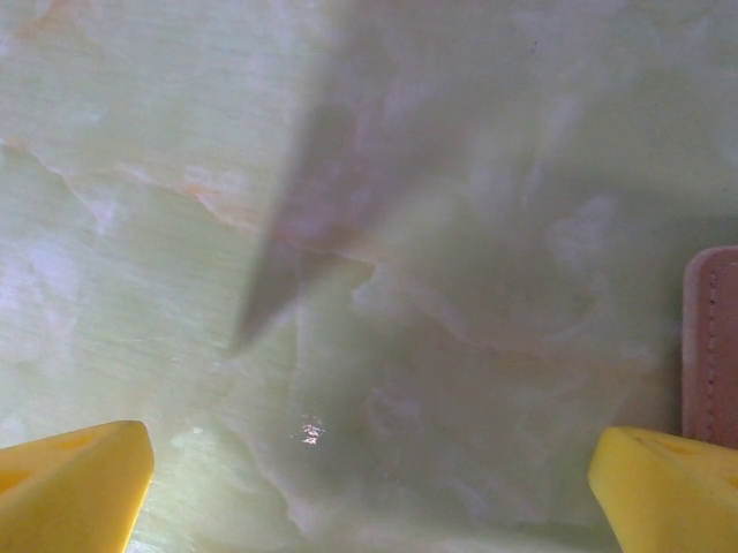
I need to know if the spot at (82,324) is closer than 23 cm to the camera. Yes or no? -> Yes
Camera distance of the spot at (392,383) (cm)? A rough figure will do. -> 10
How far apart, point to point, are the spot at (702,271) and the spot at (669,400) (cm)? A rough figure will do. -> 3
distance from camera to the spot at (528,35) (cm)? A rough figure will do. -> 9
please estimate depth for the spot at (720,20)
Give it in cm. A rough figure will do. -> 8
